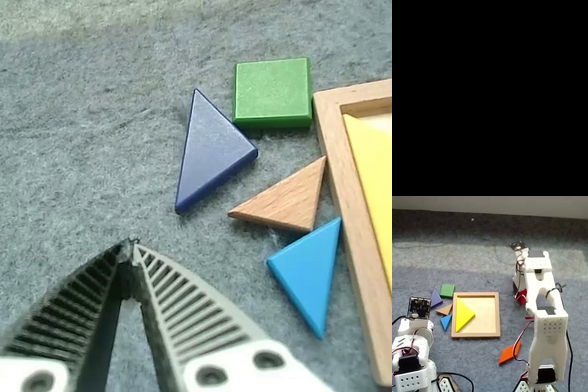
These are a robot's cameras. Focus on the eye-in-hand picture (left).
Q1. Need depth of the purple triangle at pixel column 211, row 152 from the camera.
A1. 16.9 centimeters

Q2. What is the depth value of the green square at pixel column 273, row 91?
A2. 17.1 centimeters

Q3. Give me the range from the camera to the wooden triangle at pixel column 287, row 202.
A3. 15.2 centimeters

Q4. For the green square at pixel column 273, row 91, is its width over 6 centimeters? Answer yes or no.
A4. no

Q5. What's the distance to the blue triangle at pixel column 308, row 270 from the camera position?
A5. 14.1 centimeters

